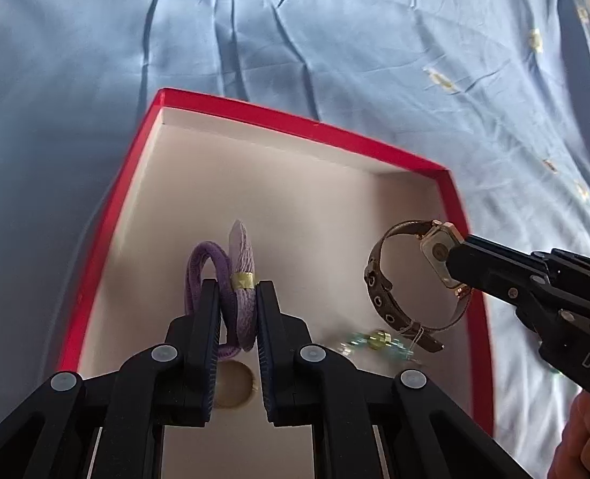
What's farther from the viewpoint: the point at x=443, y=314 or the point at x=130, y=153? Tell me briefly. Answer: The point at x=443, y=314 is farther.
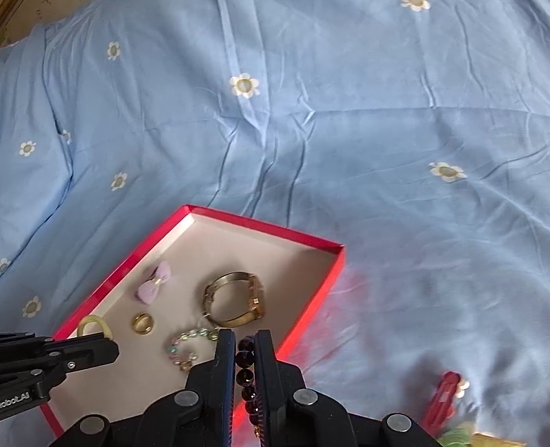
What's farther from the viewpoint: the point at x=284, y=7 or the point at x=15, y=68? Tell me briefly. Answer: The point at x=15, y=68 is farther.
